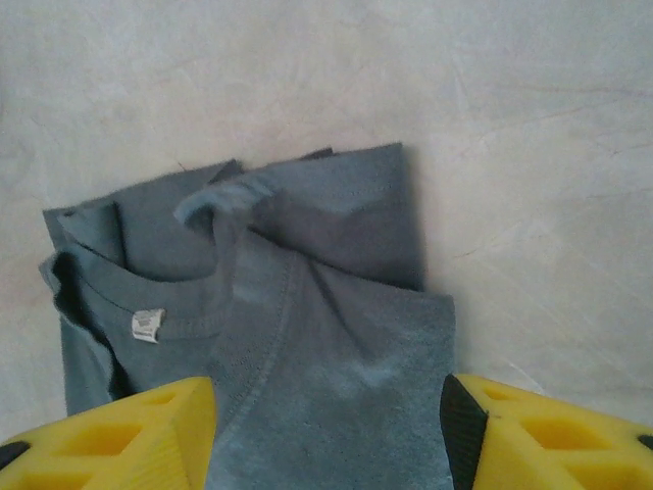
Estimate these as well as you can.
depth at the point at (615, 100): 12.3 cm
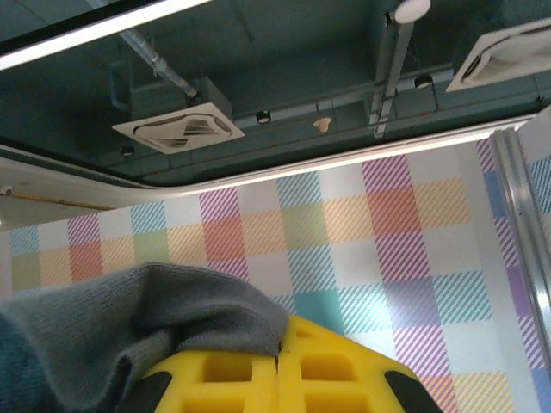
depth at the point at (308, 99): 350.7 cm
